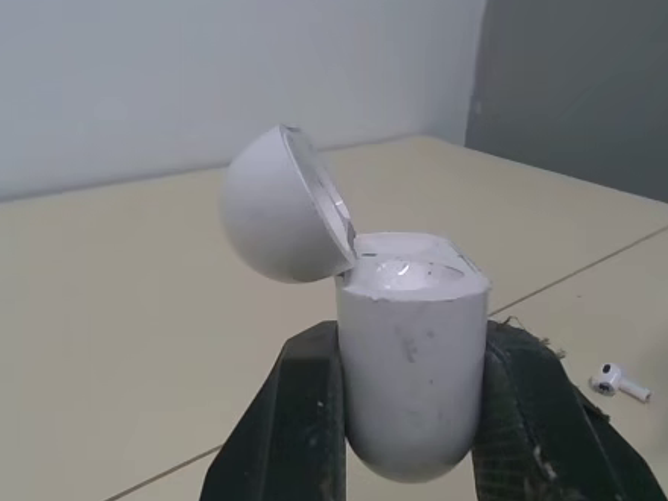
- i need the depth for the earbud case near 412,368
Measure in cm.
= 7.3
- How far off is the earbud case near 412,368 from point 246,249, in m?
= 0.026
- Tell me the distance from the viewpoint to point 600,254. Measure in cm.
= 49.8
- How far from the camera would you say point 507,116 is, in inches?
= 34.9
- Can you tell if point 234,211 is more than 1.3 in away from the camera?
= Yes.
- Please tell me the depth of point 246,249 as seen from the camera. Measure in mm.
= 78
